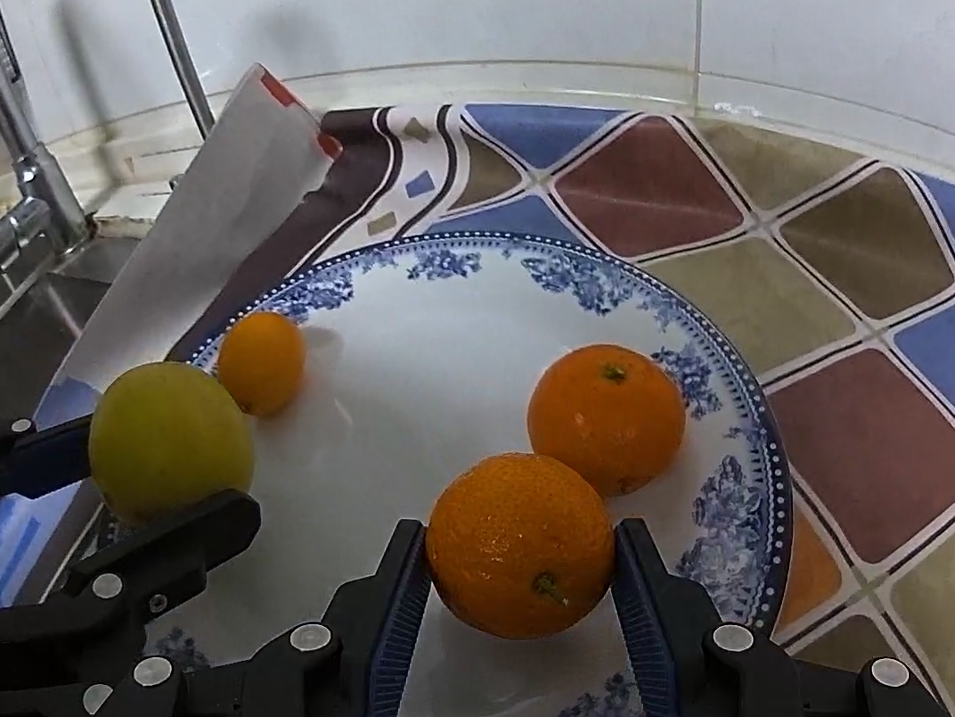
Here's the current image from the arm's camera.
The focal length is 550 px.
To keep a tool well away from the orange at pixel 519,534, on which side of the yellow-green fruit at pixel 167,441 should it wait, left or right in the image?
Left.

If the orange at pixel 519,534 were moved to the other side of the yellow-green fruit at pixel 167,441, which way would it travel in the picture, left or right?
Left.

